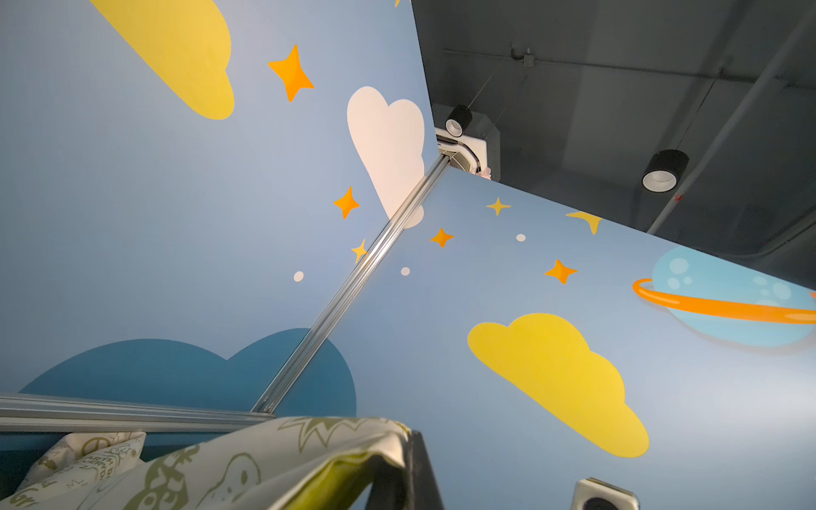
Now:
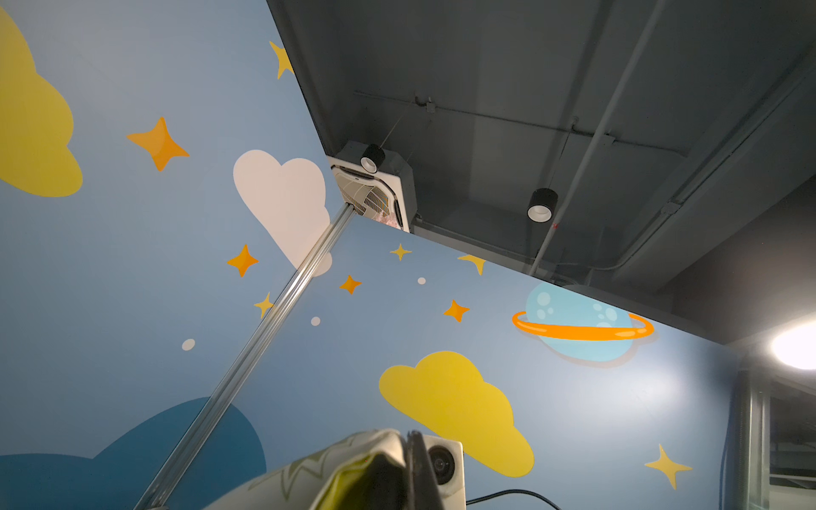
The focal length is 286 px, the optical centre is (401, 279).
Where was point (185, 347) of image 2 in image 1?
[296, 278]
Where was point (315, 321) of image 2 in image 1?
[405, 272]
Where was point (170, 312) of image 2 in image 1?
[288, 242]
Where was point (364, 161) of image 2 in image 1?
[449, 124]
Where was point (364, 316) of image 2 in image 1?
[454, 270]
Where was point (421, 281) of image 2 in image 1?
[520, 238]
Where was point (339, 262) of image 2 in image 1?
[431, 215]
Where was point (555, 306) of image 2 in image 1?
[695, 275]
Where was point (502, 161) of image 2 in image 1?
[611, 120]
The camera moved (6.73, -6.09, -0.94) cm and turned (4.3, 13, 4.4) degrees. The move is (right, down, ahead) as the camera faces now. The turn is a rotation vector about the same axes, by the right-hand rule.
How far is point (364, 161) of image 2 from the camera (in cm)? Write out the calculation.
Same point in image 1: (449, 124)
Lens distortion: small, but non-square pixels can throw off triangulation
Depth by eye ≈ 212.3 cm
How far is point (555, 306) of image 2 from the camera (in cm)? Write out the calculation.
Same point in image 1: (695, 275)
Lens distortion: small
With the camera's turn undone = (695, 275) rotated by (-4.3, -13, -4.4) degrees = (585, 279)
Shift in x = 585 − 555 = 30 px
Pixels from centre = 585 − 401 = 184 px
Depth = (focal length × move right − pixels from centre × move ahead) ÷ shift = (286 × 6.73 − 184 × (-0.94)) ÷ 30 = (1924.78 − (-172.96)) ÷ 30 = 2097.74 ÷ 30 = 69.9 cm
